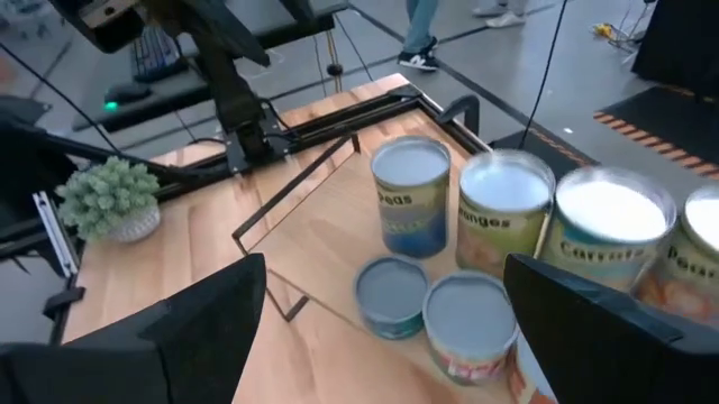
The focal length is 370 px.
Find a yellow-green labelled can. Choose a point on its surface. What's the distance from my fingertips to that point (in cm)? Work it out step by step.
Where the fingertips would meet: at (392, 265), depth ≈ 10.9 cm
Yellow-green labelled can: at (506, 177), depth ≈ 27.8 cm
Ahead = object depth - fingertip depth = 27.8 - 10.9 = 16.9 cm
Right of the fingertips ≈ 10.4 cm
Down from the fingertips ≈ -3.8 cm
Total distance = √(ahead² + right² + down²) = √(16.9² + 10.4² + (-3.8)²) = 20.2 cm
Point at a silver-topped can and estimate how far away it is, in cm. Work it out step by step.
Position in the image: (410, 161)
Opposite edges: (378, 196), (446, 196)
Size in the image = 446 - 378 = 68 px
True size ≈ 5.8 cm
Depth = focal length · true size / size in the image = 370 · 5.8 / 68 = 31.6 cm
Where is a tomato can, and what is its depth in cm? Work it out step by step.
Position in the image: (470, 323)
Opposite edges: (452, 274), (487, 378)
Size in the image = √((487 - 452)² + (378 - 274)²) = 110 px
True size ≈ 7.3 cm
Depth = focal length · true size / size in the image = 370 · 7.3 / 110 = 24.6 cm
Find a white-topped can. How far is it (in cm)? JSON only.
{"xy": [615, 209], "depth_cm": 23.8}
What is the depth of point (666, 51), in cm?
200.0
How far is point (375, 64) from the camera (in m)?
2.91
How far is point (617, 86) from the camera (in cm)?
216.9
